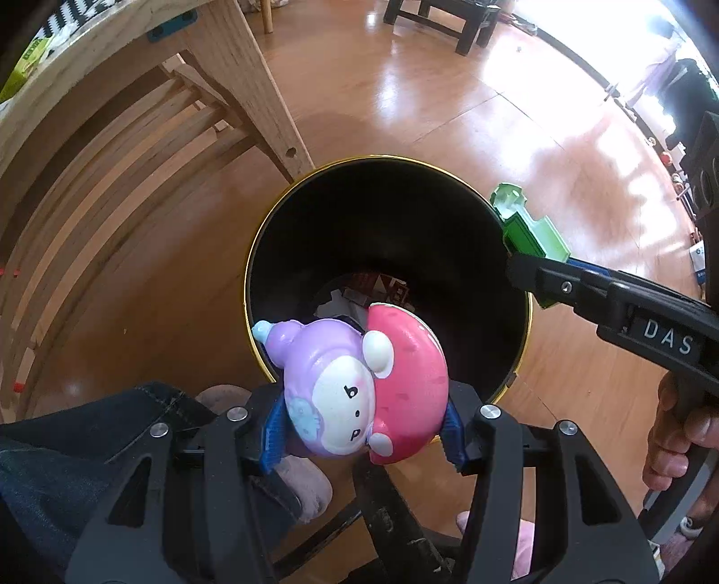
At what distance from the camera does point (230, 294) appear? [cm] 46.4
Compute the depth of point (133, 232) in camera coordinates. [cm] 23.4
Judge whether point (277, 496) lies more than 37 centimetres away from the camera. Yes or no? No
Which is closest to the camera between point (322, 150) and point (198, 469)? point (198, 469)
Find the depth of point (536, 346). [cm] 48.7
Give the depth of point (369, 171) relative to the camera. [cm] 24.7
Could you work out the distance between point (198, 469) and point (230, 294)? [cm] 44.5
